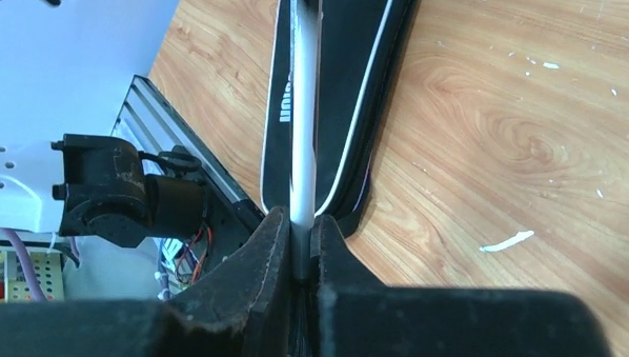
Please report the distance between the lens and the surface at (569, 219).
I'd estimate 24.0 cm.
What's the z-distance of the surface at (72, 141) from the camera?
Somewhere near 38.3 cm.
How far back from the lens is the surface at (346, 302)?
The surface at (346, 302) sits about 3.5 cm away.
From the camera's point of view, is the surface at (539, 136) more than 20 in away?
no
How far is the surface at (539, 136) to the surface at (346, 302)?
I'd say 25.9 cm.
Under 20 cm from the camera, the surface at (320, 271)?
yes
